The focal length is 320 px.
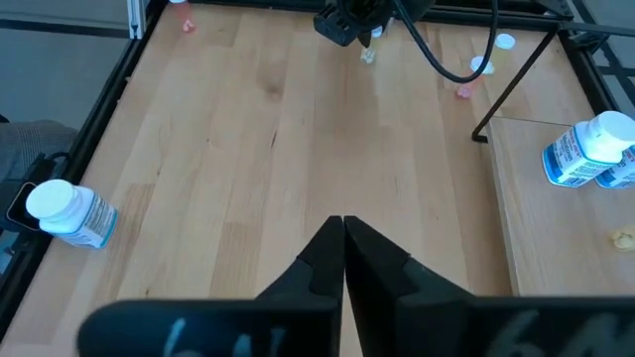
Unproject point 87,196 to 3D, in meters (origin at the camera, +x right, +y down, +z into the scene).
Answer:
(-0.236, 0.021, 0.326)

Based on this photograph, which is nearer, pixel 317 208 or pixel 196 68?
pixel 317 208

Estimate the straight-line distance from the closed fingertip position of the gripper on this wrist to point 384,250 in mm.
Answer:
33

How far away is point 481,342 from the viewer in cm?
3.7

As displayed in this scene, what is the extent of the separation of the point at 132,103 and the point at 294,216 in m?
0.301

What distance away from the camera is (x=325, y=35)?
40.6cm

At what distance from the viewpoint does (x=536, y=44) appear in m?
0.556

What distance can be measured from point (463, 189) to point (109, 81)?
0.531 m

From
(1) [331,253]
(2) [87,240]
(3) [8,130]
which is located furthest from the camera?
(3) [8,130]

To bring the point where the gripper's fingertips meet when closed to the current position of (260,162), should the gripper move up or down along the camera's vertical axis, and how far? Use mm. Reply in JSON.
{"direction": "up", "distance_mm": 37}

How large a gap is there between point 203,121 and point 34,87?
135.1cm

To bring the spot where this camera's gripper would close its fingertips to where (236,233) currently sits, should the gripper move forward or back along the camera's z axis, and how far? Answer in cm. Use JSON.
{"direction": "forward", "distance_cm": 25.8}

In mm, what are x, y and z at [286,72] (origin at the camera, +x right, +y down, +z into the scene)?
(-48, -165, 508)

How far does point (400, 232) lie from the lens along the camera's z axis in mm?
375

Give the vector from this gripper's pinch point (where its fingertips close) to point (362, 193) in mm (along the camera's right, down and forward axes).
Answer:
(47, 3, 290)

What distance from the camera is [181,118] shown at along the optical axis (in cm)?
45.4

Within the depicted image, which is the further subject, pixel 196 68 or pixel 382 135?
pixel 196 68

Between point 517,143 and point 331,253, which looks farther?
point 517,143

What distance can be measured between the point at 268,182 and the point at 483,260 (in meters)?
0.269

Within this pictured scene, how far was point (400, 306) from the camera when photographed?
0.198 ft

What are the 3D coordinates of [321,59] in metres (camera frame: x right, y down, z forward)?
(0.009, -0.192, 0.525)

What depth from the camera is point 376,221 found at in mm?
381

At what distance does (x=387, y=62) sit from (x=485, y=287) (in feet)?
1.193

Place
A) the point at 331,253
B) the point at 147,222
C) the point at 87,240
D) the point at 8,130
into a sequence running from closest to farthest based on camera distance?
the point at 331,253 < the point at 87,240 < the point at 147,222 < the point at 8,130

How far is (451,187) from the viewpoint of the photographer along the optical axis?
1.338ft

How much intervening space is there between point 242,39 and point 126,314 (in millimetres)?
583

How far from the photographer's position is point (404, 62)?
527mm
